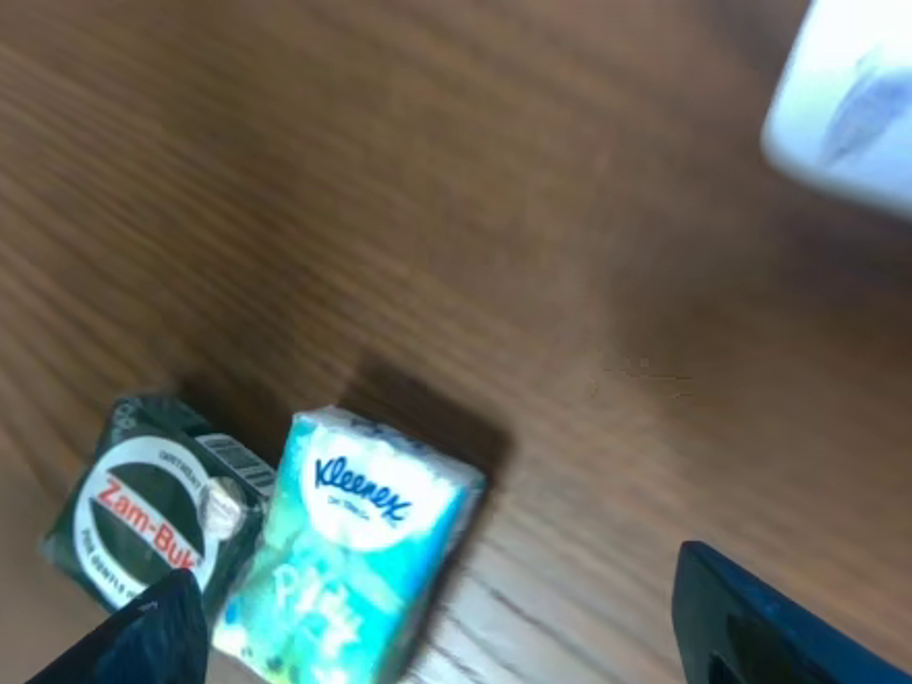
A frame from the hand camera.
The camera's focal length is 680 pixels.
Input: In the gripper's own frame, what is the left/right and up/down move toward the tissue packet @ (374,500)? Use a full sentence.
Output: To line the gripper up with the tissue packet @ (374,500) in its own frame, it should move 1 centimetre to the left and 3 centimetres down.
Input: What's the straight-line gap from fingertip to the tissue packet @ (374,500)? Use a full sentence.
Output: The gap from the gripper tips to the tissue packet @ (374,500) is around 8 centimetres.
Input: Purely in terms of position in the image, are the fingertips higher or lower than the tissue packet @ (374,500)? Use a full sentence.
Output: The fingertips are lower in the image.
